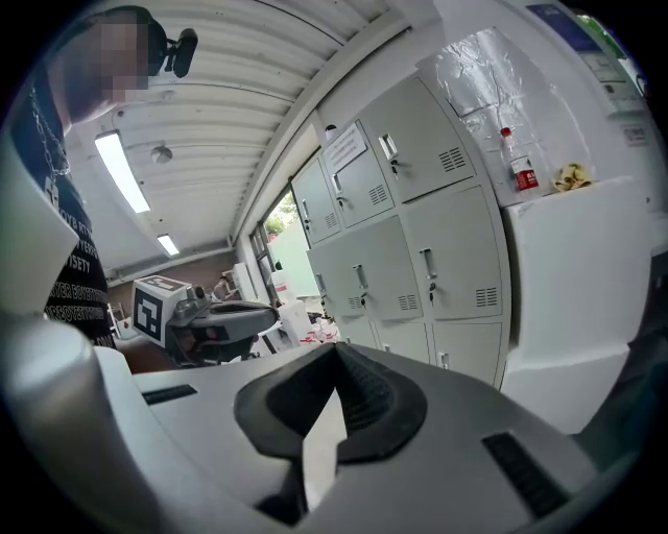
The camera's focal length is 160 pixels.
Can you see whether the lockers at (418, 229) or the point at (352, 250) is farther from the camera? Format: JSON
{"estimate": "point at (352, 250)"}
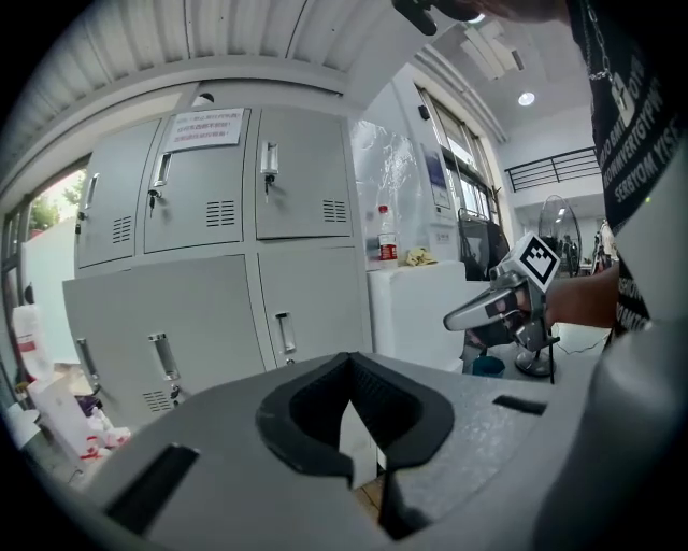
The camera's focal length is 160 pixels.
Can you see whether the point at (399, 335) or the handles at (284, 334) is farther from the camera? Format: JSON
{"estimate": "point at (399, 335)"}
